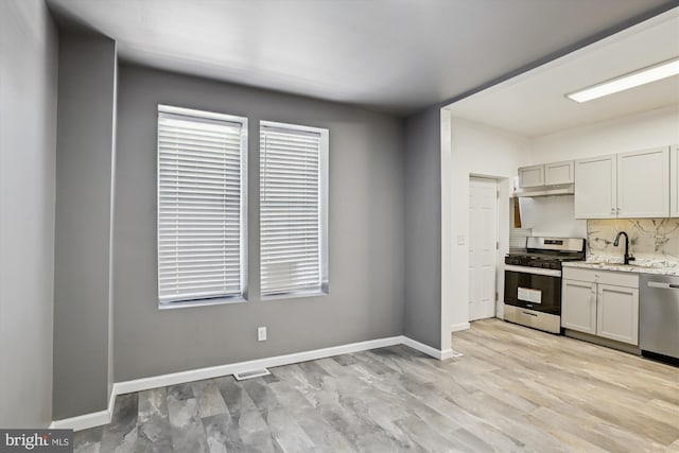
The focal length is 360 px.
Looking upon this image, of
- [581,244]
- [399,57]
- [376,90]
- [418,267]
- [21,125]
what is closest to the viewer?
[21,125]

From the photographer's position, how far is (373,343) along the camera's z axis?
13.2ft

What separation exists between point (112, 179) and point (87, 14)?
3.41 feet

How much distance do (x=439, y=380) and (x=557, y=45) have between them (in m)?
2.79

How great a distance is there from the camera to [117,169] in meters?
2.83

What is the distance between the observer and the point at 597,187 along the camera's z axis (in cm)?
445

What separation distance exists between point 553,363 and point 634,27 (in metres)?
2.95

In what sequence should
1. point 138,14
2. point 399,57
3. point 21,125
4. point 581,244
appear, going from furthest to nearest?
point 581,244 → point 399,57 → point 138,14 → point 21,125

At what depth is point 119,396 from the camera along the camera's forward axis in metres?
2.80

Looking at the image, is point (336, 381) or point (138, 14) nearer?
point (138, 14)

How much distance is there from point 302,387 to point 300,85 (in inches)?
105

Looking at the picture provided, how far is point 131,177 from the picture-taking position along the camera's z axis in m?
2.89

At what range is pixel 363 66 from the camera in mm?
2910

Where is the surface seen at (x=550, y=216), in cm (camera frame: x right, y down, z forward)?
(308, -14, 526)

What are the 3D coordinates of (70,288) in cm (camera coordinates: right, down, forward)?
(-179, 41, 239)

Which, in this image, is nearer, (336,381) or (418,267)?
(336,381)

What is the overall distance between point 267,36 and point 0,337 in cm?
221

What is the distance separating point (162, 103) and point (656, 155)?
5.04 m

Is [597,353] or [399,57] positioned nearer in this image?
[399,57]

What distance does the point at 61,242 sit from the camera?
2367mm

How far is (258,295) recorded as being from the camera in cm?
341

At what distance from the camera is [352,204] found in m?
3.93

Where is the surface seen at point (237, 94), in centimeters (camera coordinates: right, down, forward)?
(-94, -121, 330)
